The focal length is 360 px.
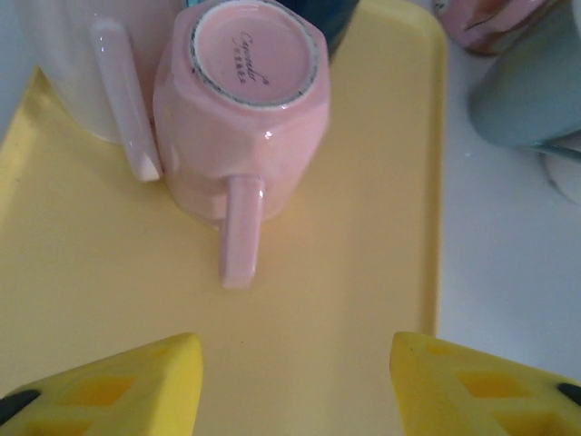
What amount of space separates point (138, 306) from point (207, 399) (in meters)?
0.064

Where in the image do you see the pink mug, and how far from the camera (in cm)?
(241,118), 12.3 cm

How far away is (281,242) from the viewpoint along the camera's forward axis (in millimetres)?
229

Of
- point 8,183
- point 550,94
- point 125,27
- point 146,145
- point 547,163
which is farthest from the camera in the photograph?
point 547,163

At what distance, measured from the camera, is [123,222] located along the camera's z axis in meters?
0.209

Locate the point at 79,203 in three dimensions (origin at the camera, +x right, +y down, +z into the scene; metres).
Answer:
(-0.122, -0.008, 0.205)

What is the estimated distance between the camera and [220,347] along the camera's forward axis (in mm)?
205

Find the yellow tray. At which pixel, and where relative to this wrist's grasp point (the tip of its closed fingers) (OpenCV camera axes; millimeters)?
(363, 272), offset (46, 2, 143)

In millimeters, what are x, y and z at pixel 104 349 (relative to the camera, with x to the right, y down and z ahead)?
(-100, 71, 191)

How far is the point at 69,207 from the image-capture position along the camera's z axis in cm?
20.3

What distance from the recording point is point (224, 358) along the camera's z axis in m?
0.204

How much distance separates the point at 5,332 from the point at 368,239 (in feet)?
0.697

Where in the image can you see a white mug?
(64, 64)

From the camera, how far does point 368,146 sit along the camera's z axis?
260 mm

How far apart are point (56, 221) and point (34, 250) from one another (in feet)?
0.062

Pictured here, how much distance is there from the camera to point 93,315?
0.193m

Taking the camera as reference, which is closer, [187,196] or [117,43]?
[117,43]

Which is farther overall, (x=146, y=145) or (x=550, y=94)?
(x=550, y=94)

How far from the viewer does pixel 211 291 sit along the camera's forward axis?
0.693 ft

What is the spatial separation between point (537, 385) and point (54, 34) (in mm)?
193
